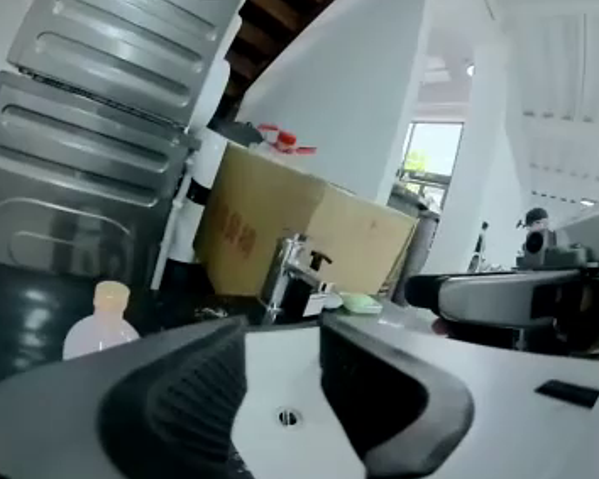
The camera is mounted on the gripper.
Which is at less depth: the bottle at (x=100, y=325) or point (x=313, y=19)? bottle at (x=100, y=325)
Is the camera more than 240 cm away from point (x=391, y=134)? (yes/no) no
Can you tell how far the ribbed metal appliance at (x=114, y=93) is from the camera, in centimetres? 43.0
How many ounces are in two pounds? There are 32 ounces in two pounds.
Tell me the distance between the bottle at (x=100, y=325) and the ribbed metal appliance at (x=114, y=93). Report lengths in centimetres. 52.2
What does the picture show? It shows a gripper's view of a cluttered room with a cardboard box, a bottle, a metal fixture and ribbed metal panels.
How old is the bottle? I can't tell the bottle's age from a photo.
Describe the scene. A gripper with dark jaws is in the foreground of a tilted indoor view. Behind it are a pale bottle with an orange cap, a metal fixture with a black handle and a large cardboard box. Ribbed metal panels stand at the left, with white walls, a bright window and some grey and black equipment to the right.
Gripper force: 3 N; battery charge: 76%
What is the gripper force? The gripper force is 3 N.
